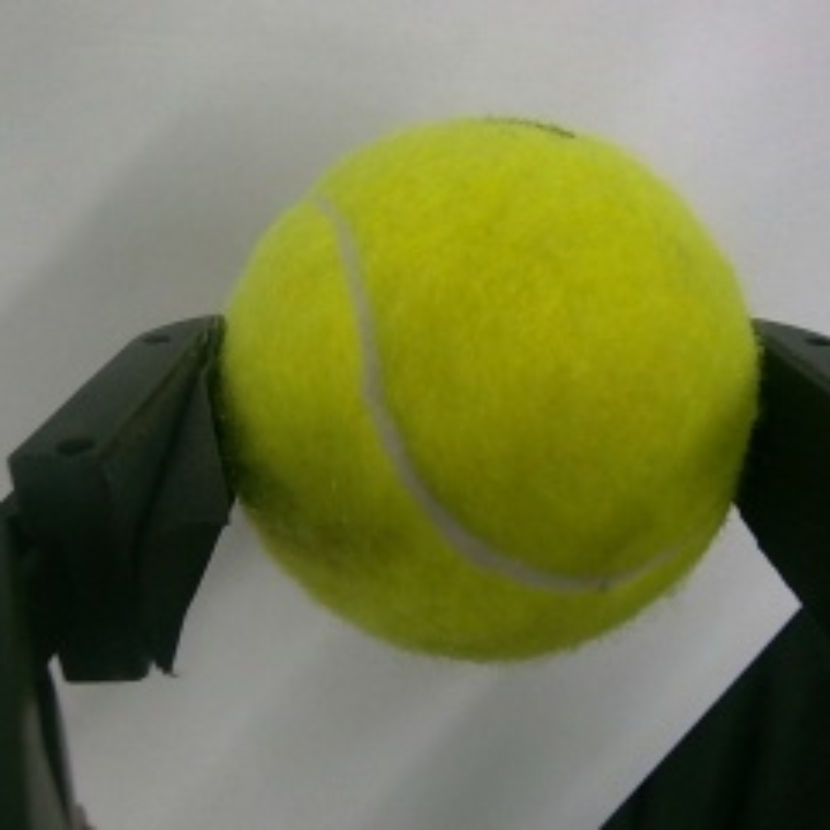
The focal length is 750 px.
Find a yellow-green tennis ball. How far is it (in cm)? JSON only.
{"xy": [489, 344], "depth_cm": 6.5}
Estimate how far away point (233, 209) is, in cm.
13.7
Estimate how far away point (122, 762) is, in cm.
15.9
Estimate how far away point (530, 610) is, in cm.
7.3
